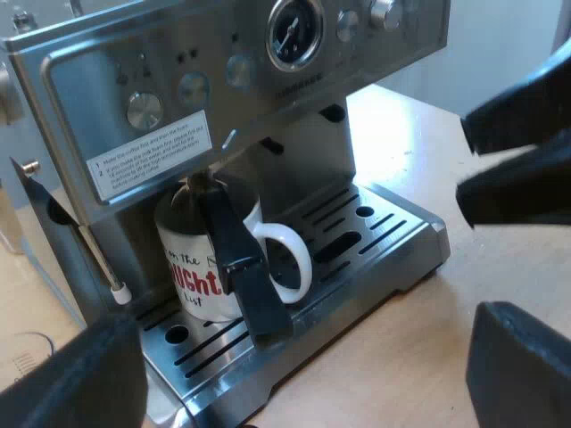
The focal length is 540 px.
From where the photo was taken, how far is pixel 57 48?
231mm

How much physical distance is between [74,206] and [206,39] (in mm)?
108

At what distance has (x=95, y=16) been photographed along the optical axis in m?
0.24

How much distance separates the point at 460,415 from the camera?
1.401 feet

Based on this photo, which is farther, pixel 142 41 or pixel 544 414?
pixel 142 41

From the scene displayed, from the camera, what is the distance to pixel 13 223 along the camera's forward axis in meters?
0.58

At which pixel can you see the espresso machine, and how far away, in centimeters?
(178, 80), 27.7 centimeters

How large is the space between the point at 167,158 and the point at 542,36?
1.15 meters

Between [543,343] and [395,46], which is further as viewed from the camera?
[395,46]

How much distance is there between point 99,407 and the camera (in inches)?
3.73

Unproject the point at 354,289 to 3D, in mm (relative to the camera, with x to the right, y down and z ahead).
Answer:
(54, 54, 469)

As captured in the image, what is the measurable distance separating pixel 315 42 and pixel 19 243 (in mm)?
431

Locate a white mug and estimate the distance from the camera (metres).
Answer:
(201, 267), 0.402 metres

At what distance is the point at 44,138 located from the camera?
0.25 m

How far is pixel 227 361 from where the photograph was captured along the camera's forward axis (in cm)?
41.4

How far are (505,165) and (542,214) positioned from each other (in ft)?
0.08

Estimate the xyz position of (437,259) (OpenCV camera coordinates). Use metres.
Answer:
(0.142, 0.032, 0.530)

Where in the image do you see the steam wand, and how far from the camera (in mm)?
(98,259), 405 mm

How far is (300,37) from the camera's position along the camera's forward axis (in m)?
0.32

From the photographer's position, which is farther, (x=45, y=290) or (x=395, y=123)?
(x=395, y=123)
